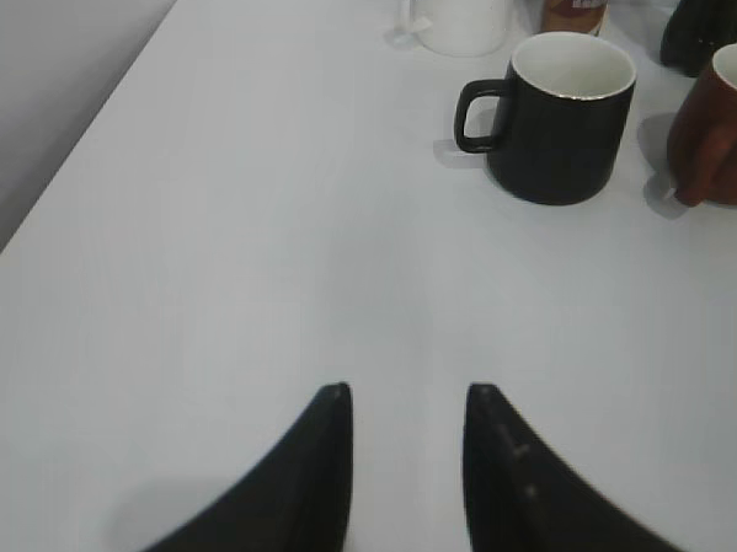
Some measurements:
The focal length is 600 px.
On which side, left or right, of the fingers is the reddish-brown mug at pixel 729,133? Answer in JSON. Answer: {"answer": "right"}
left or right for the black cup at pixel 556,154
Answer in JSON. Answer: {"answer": "right"}
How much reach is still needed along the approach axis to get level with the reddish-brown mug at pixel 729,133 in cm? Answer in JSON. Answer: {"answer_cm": 28.7}
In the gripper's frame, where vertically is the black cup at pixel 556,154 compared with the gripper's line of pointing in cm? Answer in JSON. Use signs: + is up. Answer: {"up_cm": 0.2}
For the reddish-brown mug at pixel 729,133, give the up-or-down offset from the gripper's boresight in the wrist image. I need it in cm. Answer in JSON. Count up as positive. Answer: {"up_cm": 1.6}
